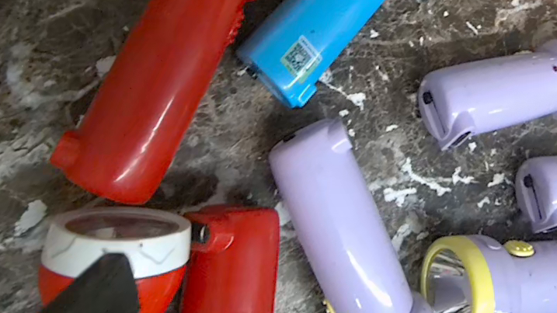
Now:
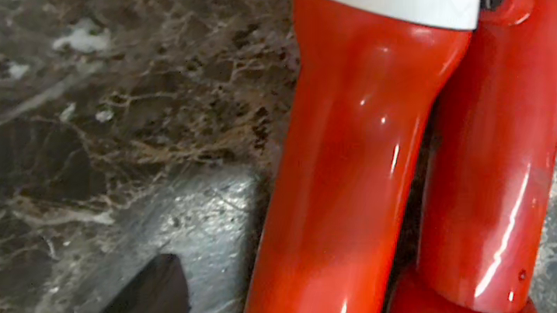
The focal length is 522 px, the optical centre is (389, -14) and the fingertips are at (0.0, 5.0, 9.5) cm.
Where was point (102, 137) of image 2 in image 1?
out of view
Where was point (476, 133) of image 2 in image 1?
out of view
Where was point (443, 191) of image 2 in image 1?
out of view
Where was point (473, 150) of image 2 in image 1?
out of view
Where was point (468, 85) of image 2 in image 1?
[194, 303]
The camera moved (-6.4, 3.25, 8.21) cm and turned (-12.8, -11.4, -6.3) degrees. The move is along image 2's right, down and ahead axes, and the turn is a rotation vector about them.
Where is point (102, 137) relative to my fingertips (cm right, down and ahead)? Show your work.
Match in image 1: out of view, so can't triangulate
Depth ≈ 14.1 cm
Right of the camera ≈ -7.7 cm
Down from the camera ≈ 3.8 cm
From the fingertips = (right, down, depth) − fingertips = (-7.7, 3.8, 14.1) − (0.0, 5.0, 9.5) = (-7.7, -1.2, 4.6) cm
Would closing now pinch that exact spot? no
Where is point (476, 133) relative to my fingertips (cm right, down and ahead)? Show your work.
Match in image 1: out of view, so can't triangulate
Depth ≈ 14.9 cm
Right of the camera ≈ 2.5 cm
Down from the camera ≈ 3.9 cm
From the fingertips = (right, down, depth) − fingertips = (2.5, 3.9, 14.9) − (0.0, 5.0, 9.5) = (2.5, -1.1, 5.4) cm
Would closing now pinch that exact spot? no
